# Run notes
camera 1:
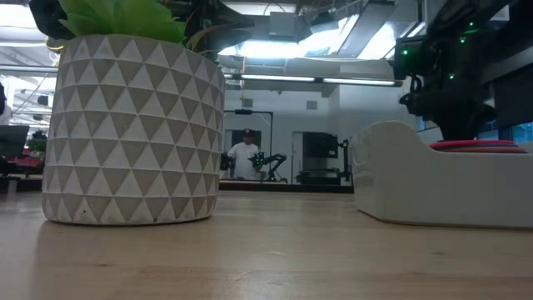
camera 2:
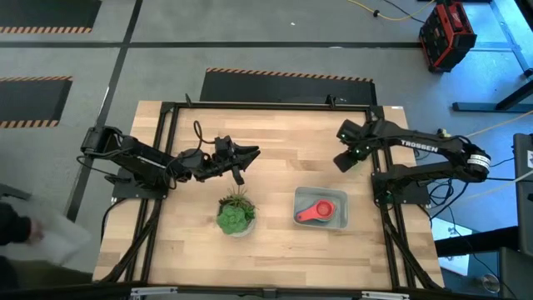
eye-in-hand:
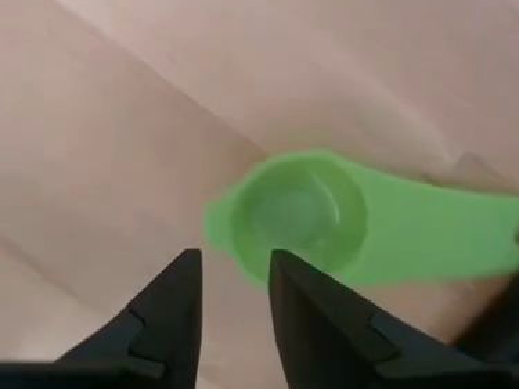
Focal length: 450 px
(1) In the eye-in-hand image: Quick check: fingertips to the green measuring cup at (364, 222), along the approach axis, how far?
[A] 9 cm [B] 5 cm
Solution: B
